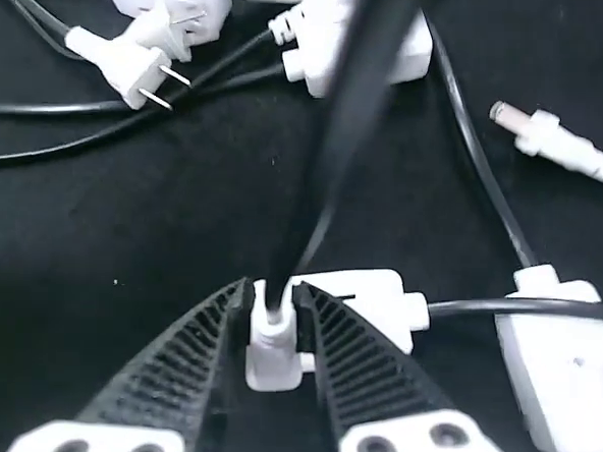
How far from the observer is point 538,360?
0.468 ft

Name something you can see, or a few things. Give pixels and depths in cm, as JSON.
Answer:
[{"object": "white plug", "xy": [273, 354], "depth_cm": 12.5}, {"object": "white socket block", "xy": [362, 295], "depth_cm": 14.3}, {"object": "loose two-prong plug", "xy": [126, 68], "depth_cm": 17.7}]

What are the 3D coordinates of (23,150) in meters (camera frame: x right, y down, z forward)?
(-0.114, -0.031, 0.190)

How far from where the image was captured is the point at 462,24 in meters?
0.193

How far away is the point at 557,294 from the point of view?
14.8 centimetres

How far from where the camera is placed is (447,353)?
0.542 ft

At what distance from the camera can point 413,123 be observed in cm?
18.5

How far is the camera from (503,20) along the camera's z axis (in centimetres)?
19.3

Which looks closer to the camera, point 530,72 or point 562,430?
point 562,430

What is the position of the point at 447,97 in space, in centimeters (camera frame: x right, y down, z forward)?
(5.9, -5.2, 18.6)

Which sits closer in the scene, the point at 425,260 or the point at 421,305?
the point at 421,305

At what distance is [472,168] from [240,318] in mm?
113

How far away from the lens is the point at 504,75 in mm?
188

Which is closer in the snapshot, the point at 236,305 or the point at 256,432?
the point at 236,305

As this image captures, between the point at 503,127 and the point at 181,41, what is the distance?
13.4 cm

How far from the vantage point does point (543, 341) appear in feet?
0.473

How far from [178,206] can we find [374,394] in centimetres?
11.9

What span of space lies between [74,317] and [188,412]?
11.3cm
